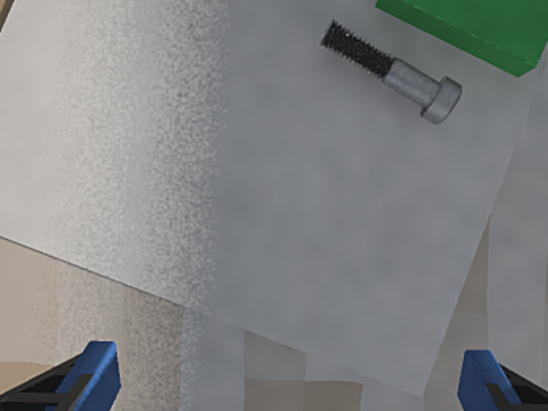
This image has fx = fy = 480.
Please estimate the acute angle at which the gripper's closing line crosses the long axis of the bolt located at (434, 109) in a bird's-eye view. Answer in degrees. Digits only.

29

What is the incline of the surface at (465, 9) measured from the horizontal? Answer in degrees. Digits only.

0

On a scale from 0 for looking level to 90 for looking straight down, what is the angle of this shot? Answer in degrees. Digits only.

88

